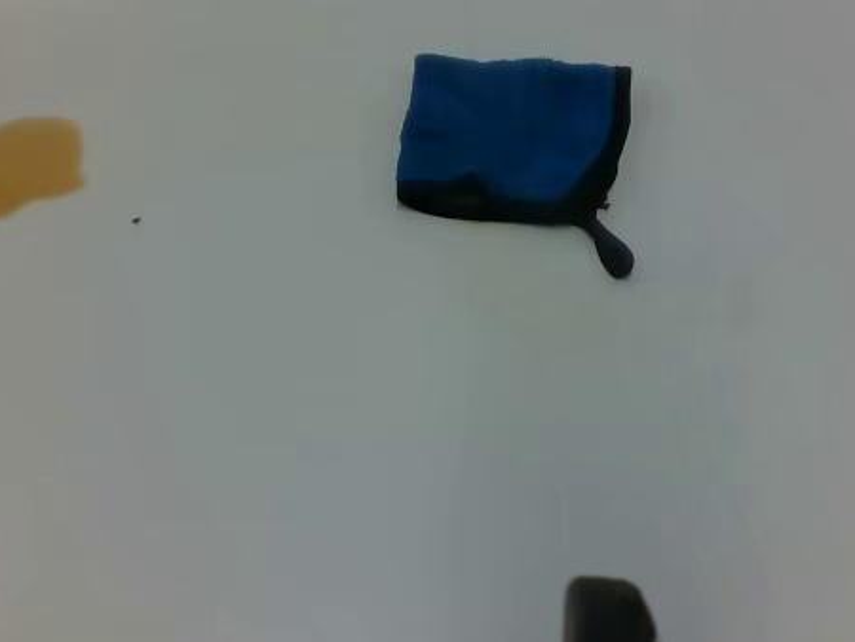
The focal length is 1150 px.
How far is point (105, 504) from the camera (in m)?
0.512
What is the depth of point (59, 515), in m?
0.509
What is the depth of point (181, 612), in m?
0.486
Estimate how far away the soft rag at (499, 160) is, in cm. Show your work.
Real size ≈ 11.2 cm
Edges: (400, 151), (615, 172)
Size in the image = √((615 − 400)² + (172 − 151)²) = 216 px
Distance = focal length × real size / size in the image = 1150 × 11.2 / 216 = 59.6 cm
